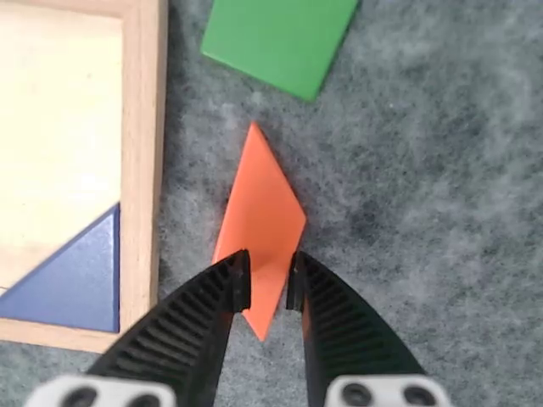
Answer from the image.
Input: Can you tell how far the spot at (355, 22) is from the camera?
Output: Roughly 113 mm from the viewpoint.
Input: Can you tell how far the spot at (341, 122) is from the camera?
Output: Roughly 123 mm from the viewpoint.
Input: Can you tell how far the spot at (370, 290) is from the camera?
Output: Roughly 142 mm from the viewpoint.
